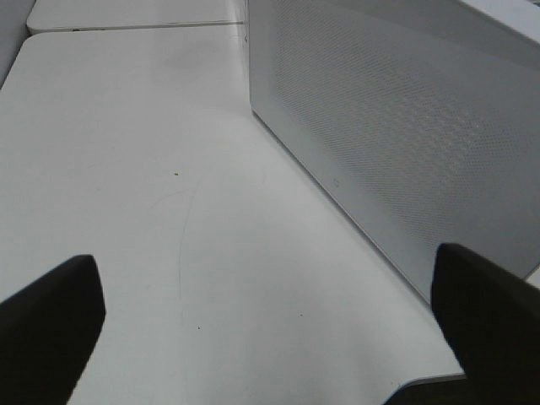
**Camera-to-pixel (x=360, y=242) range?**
42.0 centimetres

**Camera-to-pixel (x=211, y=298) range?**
37.9 centimetres

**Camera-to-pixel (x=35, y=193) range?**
45.9 centimetres

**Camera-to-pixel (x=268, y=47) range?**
43.8 centimetres

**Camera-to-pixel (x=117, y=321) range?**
36.5 centimetres

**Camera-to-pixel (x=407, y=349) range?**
35.1 centimetres

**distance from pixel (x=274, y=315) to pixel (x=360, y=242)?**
11.6 centimetres

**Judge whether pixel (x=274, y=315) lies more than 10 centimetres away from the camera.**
Yep

